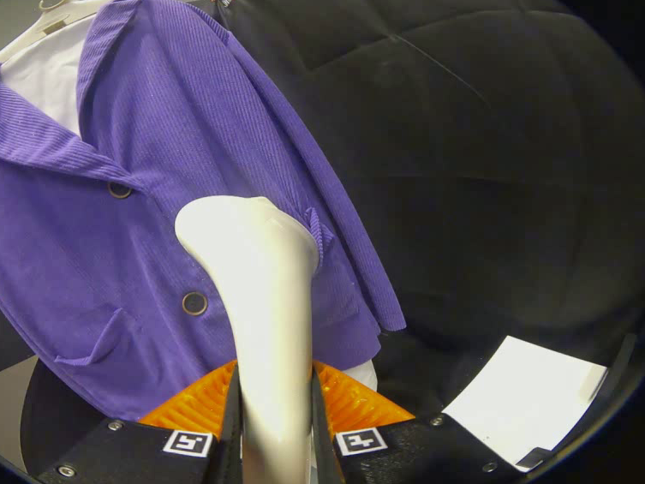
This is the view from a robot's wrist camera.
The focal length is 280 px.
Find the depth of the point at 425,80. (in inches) roughly 19 in
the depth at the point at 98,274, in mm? roughly 181 mm
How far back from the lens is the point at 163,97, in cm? roughly 17 cm
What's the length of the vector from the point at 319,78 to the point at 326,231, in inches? roughly 27 in
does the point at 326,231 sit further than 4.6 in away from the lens yes
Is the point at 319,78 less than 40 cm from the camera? no
